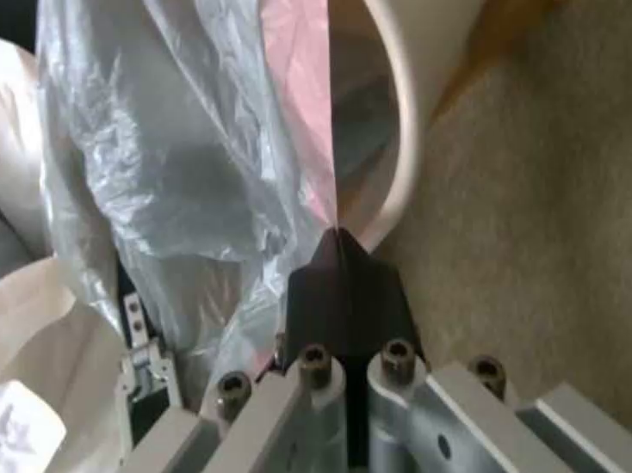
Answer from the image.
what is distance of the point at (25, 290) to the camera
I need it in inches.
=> about 16.3 inches
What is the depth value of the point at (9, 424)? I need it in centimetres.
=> about 36.1 centimetres
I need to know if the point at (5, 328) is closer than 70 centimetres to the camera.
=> yes
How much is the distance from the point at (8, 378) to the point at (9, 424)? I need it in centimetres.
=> about 3.1 centimetres
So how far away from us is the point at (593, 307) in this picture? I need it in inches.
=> about 17.8 inches
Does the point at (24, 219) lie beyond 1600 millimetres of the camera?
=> no
